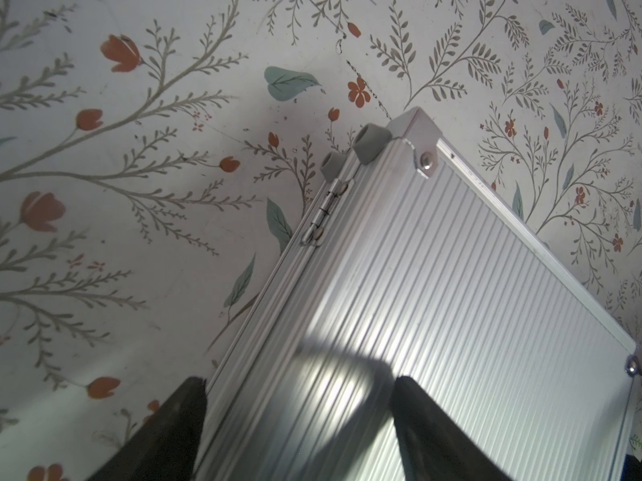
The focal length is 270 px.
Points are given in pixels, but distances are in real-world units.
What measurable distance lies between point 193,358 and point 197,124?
111 millimetres

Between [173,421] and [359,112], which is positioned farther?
[359,112]

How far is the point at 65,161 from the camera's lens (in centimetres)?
11.3

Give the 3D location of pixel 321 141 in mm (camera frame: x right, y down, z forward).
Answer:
(0, -56, 163)

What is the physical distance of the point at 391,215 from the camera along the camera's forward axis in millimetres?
98

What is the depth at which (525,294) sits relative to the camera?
127mm

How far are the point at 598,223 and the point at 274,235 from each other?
12.82 inches

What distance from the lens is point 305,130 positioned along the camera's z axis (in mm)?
158

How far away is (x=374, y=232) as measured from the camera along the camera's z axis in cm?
9.4

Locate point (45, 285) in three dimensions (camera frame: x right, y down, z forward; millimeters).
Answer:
(-119, 18, 109)

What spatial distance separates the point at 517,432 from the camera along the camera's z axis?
0.399ft

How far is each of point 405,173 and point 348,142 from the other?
7.9cm

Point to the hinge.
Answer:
(326, 208)

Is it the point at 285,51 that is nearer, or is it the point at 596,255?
the point at 285,51

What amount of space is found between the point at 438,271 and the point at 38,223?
167mm

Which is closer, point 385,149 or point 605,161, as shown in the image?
point 385,149

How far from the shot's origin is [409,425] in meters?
0.086

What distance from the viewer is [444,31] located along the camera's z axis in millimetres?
206
